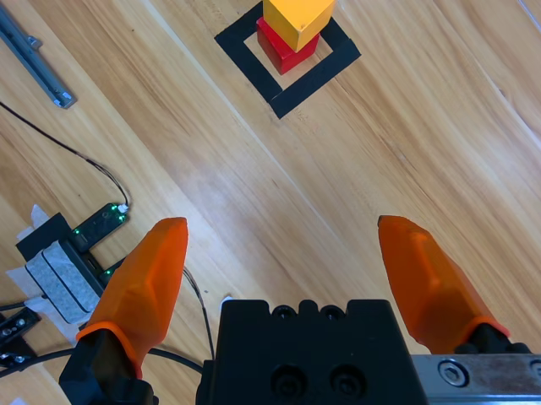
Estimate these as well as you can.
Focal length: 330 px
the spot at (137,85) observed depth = 32 cm
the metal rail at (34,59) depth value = 31 cm
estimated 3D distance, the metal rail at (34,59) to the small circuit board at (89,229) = 17 cm
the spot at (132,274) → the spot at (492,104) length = 37 cm
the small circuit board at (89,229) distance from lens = 32 cm
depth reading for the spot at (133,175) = 33 cm
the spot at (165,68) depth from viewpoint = 32 cm
